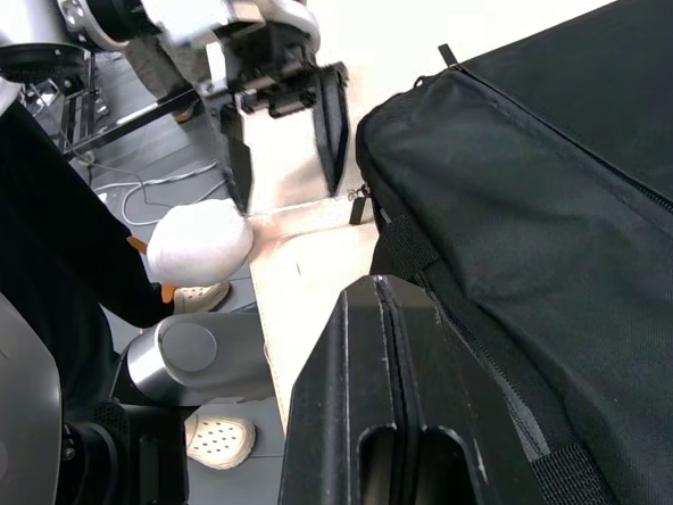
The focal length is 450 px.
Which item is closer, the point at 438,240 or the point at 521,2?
the point at 438,240

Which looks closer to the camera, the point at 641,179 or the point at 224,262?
the point at 641,179

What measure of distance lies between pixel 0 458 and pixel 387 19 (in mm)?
432

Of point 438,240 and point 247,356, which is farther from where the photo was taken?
point 247,356

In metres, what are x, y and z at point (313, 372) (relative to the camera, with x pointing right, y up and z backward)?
(-0.004, -0.018, -0.068)

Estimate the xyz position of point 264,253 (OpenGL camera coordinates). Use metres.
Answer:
(-0.048, -0.001, -0.299)

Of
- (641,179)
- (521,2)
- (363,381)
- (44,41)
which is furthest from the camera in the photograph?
(521,2)

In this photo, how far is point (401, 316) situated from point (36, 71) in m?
0.312

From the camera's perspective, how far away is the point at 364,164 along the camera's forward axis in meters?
0.291

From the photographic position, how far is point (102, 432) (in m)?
0.339

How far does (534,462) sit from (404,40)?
35.2cm

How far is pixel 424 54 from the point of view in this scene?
37.1 centimetres

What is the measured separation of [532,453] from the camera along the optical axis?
6.46 inches

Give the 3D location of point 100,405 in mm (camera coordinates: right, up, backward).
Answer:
(-195, -126, -367)

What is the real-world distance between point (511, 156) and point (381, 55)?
0.206 meters

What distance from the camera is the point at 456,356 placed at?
0.226 ft

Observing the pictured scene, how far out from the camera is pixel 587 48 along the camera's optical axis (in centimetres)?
26.7

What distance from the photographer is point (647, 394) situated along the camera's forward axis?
14.8cm

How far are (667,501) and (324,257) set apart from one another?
0.642 feet

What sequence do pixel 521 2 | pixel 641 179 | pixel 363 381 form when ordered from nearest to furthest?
1. pixel 363 381
2. pixel 641 179
3. pixel 521 2

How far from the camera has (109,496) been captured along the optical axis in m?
0.310

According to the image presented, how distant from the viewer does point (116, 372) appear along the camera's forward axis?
41.0 cm

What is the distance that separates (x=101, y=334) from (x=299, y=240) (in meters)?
0.651
